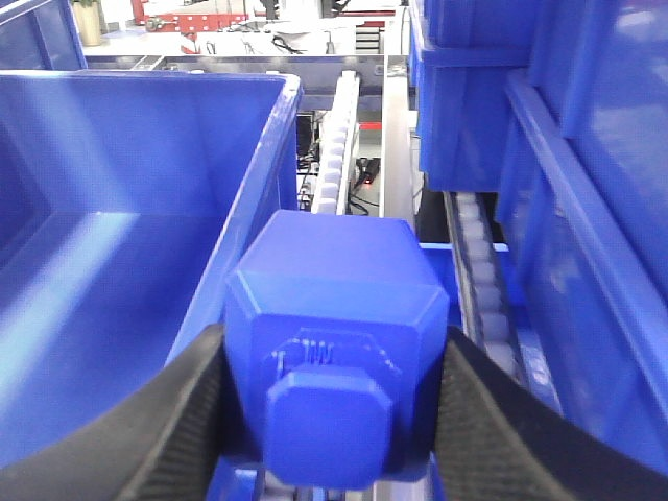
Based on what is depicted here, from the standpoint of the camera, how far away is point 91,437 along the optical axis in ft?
0.232

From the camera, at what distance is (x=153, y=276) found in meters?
0.528

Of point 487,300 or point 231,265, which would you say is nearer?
point 231,265

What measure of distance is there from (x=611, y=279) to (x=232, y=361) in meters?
0.238

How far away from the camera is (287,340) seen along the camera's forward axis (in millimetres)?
93

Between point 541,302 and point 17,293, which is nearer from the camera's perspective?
point 541,302

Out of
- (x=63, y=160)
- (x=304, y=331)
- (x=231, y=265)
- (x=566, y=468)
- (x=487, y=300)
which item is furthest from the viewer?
(x=63, y=160)

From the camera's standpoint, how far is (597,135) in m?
0.339

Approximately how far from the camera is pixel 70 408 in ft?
1.313

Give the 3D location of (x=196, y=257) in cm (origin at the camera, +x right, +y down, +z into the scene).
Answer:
(-14.6, 2.5, 55.0)

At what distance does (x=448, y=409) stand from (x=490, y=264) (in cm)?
46.0

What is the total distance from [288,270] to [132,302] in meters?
0.440

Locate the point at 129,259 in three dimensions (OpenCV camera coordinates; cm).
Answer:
(-21.6, 2.7, 55.0)

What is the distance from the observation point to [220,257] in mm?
292

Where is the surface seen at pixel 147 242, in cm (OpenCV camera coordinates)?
(-20.5, 1.0, 57.2)

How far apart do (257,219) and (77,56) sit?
0.778m

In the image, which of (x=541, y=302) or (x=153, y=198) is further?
(x=153, y=198)

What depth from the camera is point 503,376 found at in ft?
0.305

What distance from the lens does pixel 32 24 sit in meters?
0.812

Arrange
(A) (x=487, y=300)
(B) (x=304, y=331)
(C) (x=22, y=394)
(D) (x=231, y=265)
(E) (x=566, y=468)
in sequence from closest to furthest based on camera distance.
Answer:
(E) (x=566, y=468), (B) (x=304, y=331), (D) (x=231, y=265), (C) (x=22, y=394), (A) (x=487, y=300)

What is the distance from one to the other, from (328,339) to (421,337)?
0.66 inches

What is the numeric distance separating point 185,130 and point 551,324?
39.6 centimetres

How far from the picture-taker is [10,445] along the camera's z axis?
1.231 feet
